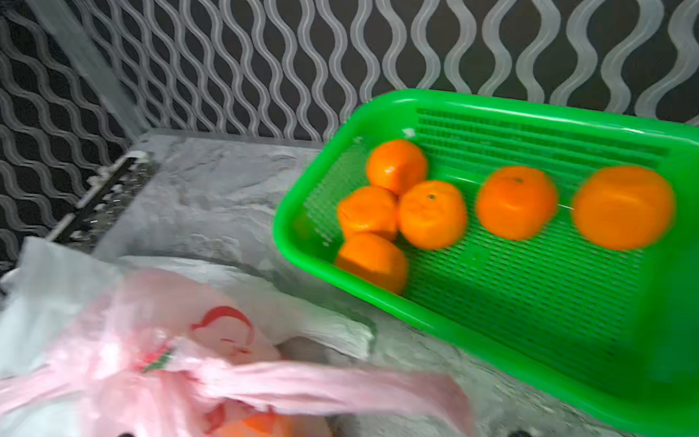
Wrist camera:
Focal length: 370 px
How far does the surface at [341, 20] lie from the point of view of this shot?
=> 503 millimetres
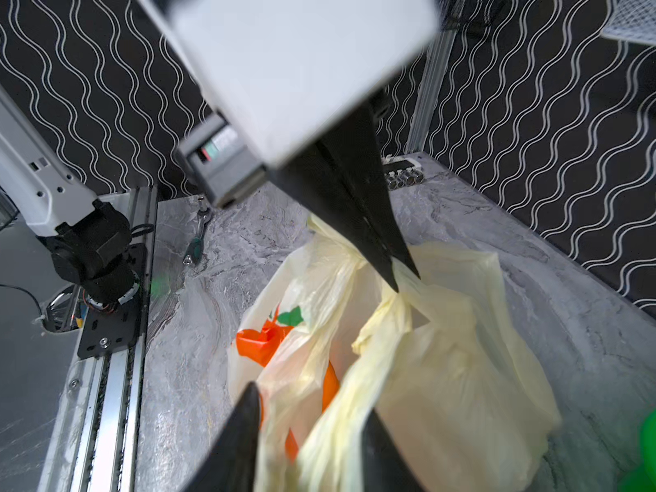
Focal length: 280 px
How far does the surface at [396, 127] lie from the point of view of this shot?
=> 819 millimetres
